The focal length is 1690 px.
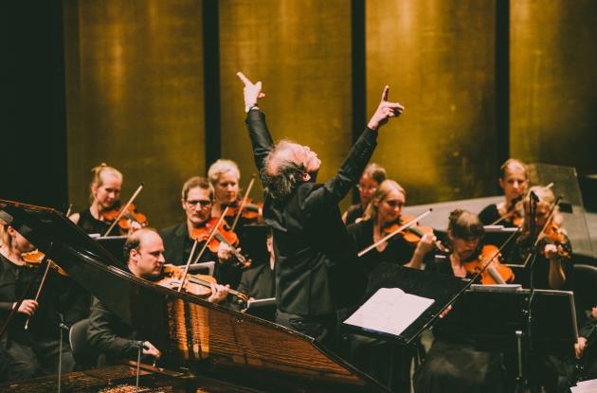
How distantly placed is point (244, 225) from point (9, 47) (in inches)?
122

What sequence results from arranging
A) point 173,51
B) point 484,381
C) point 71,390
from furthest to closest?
point 173,51 > point 484,381 > point 71,390

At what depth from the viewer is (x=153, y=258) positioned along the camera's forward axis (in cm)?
780

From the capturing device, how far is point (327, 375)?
16.4 ft

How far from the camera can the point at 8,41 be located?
1220 cm

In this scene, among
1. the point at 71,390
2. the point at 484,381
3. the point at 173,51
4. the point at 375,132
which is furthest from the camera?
the point at 173,51

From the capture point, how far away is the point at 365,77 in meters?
14.6

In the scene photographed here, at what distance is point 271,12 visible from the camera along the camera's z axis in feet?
46.2

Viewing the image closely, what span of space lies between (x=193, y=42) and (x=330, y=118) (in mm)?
1446

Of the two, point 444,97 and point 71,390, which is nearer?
point 71,390

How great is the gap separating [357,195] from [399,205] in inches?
179

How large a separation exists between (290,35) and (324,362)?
950cm

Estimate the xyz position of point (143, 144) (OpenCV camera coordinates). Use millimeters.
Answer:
(-1255, -422, 13656)

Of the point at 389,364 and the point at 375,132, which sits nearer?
the point at 375,132

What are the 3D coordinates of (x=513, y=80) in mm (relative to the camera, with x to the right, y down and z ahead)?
(1970, -1070, 15477)

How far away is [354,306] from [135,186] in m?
6.11

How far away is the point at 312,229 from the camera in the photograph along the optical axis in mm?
6555

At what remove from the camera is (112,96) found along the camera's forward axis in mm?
13406

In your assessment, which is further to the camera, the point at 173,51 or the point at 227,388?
the point at 173,51

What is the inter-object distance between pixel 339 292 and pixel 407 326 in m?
0.47

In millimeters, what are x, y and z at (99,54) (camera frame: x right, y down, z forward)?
(-1571, -1119, 13281)

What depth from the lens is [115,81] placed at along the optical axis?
1340 cm

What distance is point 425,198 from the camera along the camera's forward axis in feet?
50.2
